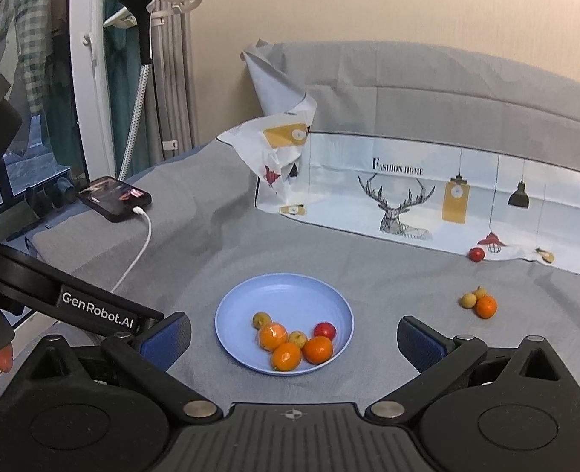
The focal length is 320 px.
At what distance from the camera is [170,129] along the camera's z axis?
95.6 centimetres

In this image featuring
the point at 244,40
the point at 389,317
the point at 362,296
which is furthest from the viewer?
the point at 244,40

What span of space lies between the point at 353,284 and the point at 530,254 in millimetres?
424

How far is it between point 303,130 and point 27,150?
233.1 cm

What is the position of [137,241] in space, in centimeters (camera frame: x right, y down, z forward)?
(-21.5, 0.7, 41.6)

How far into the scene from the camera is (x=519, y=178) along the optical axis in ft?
1.978

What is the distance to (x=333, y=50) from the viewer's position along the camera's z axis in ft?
2.325

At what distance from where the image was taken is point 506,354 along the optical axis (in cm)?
7.4

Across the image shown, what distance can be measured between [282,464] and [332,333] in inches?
15.36

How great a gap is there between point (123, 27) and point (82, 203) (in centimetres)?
67.7

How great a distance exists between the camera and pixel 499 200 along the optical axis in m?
0.641

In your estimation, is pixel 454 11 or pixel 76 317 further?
pixel 454 11

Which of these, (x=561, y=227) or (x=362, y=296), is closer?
(x=362, y=296)

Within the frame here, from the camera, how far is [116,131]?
37.74 inches

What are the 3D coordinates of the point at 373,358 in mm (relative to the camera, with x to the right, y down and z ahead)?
(112, 165, 398)

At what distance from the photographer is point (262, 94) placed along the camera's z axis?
0.786 meters

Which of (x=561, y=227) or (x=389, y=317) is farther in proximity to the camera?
(x=561, y=227)

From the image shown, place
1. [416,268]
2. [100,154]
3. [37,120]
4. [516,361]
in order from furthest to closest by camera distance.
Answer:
[37,120] → [100,154] → [416,268] → [516,361]

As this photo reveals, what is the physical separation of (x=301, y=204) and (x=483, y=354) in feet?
2.350

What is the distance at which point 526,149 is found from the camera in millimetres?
575

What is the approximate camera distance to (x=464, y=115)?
0.623 metres

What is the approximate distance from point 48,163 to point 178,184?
2230 millimetres

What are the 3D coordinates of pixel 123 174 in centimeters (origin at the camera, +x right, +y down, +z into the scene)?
(-48.1, -17.9, 82.2)
